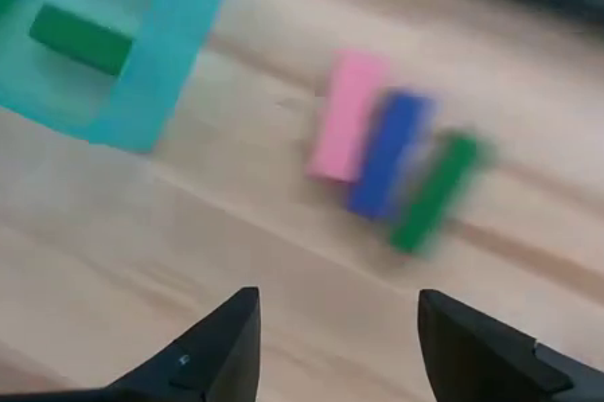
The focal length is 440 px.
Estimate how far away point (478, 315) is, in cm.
8.9
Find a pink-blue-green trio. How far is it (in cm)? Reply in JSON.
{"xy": [392, 137], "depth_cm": 24.8}
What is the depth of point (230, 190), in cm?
26.8
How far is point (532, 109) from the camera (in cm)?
25.4
